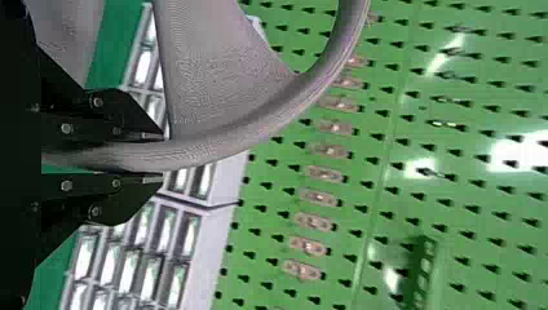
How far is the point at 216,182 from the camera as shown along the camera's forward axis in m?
0.461

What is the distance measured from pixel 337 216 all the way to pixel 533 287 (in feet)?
1.182

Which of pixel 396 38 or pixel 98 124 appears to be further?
pixel 396 38

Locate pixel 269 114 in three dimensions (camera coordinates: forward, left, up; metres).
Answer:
(0.144, 0.003, 0.022)

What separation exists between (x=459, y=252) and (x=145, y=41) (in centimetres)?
69.7

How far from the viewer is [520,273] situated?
0.503 meters

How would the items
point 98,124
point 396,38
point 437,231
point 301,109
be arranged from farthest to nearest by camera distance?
point 396,38 > point 437,231 > point 301,109 > point 98,124

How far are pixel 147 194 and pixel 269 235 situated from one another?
1.556ft

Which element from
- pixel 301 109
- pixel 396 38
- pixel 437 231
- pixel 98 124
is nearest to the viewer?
pixel 98 124

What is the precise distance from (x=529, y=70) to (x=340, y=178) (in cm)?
41.6

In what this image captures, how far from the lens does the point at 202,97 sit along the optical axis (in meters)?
0.151

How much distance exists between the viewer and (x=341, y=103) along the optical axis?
0.585 m

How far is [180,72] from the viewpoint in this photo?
0.478 ft

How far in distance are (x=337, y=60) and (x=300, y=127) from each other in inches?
17.16

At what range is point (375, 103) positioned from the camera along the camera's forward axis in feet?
1.882

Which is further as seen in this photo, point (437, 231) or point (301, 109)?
point (437, 231)

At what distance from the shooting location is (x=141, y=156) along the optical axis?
0.123m

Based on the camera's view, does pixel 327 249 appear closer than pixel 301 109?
No

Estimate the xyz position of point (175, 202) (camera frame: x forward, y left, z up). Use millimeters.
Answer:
(461, 165, -74)

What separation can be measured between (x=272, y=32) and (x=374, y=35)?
0.221m

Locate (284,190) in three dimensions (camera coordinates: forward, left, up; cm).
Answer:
(59.2, -2.1, -6.9)

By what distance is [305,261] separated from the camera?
564mm

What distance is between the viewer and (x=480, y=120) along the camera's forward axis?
21.18 inches
